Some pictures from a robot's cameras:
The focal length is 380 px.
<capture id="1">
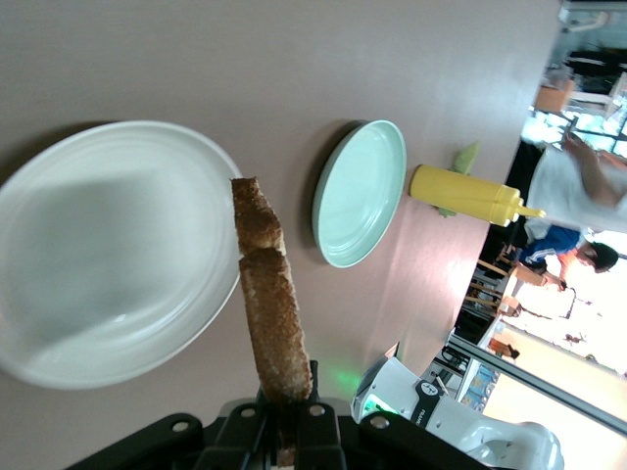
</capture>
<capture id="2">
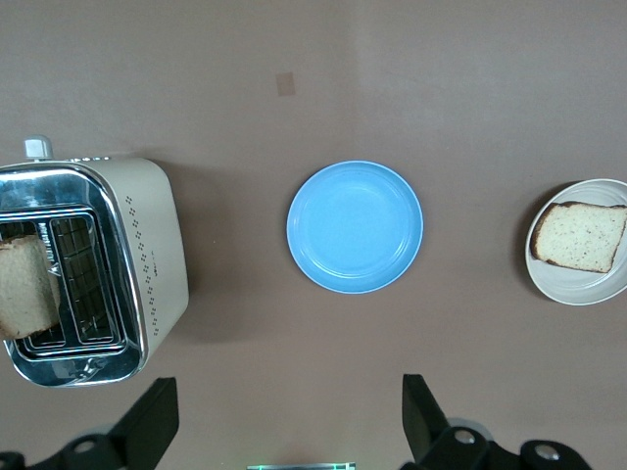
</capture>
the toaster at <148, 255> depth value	441 mm
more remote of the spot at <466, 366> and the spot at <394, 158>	The spot at <466, 366>
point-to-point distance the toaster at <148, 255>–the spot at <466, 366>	533 mm
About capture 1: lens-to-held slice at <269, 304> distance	119 mm
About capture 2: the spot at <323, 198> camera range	557 mm
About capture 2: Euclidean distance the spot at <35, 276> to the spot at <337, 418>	504 mm
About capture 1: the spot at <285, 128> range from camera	379 mm
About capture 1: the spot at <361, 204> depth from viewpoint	541 mm
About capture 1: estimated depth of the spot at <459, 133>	784 mm
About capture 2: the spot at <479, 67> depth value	527 mm
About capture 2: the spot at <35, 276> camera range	397 mm
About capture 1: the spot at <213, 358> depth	416 mm
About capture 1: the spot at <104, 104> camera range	243 mm
